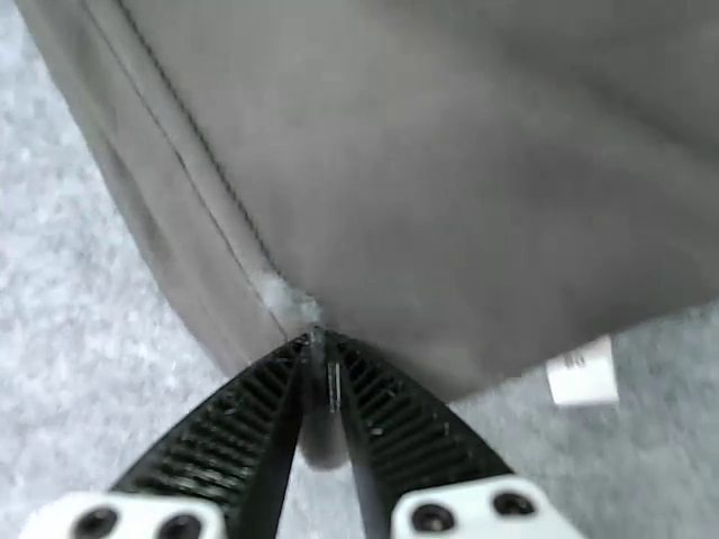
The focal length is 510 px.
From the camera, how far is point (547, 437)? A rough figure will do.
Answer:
Roughly 14 centimeters from the viewpoint.
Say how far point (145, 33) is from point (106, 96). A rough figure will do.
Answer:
~2 centimeters
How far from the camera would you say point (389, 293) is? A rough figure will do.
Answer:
Depth: 13 centimeters.
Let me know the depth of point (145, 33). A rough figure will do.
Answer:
12 centimeters from the camera.
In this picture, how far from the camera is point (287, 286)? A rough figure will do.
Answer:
Looks like 13 centimeters.
